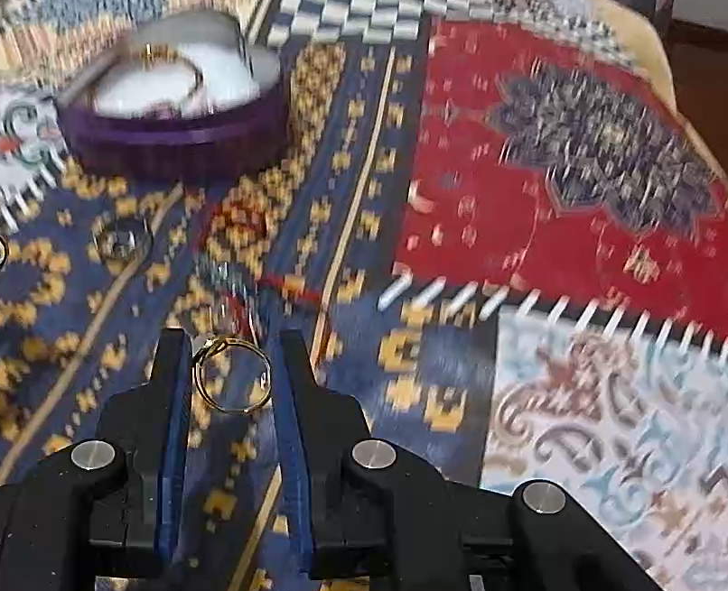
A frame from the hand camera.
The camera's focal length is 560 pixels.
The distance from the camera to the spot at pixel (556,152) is 22 cm.
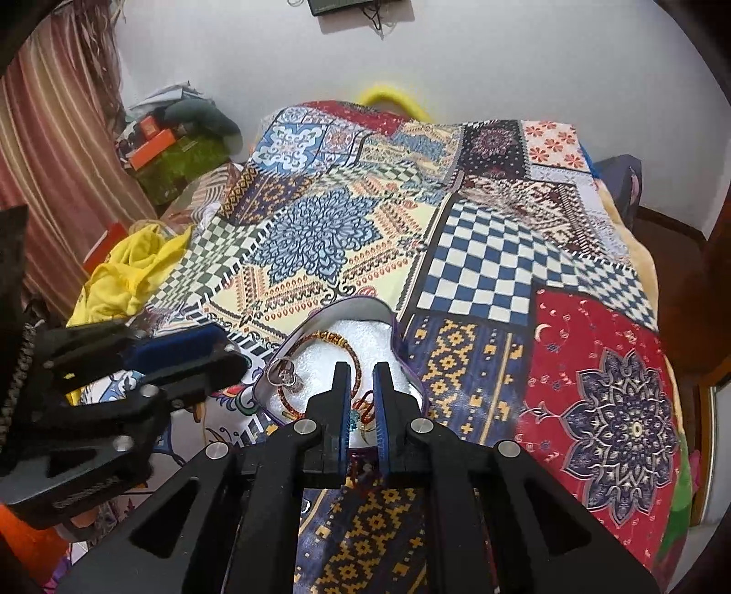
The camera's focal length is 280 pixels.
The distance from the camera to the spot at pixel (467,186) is 40 cm.
